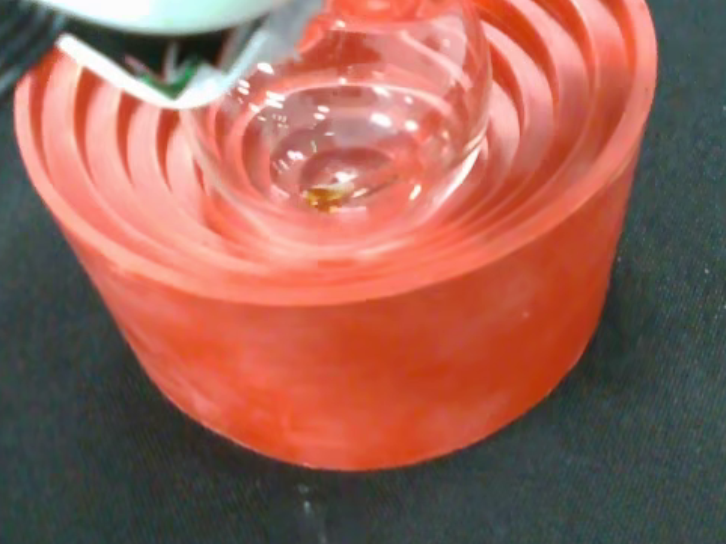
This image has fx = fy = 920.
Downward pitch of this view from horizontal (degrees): 54 deg
